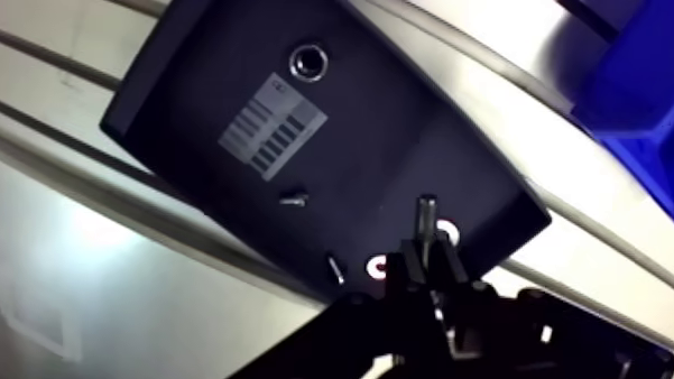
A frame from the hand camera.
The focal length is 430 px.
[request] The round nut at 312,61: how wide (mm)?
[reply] around 18 millimeters
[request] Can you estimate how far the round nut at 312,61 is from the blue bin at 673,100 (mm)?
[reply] around 159 millimeters
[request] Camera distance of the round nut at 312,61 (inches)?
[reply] around 8 inches
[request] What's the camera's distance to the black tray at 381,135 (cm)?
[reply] around 22 centimeters
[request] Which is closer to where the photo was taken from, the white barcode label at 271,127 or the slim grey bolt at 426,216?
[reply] the slim grey bolt
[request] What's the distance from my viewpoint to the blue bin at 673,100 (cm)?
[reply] around 13 centimeters
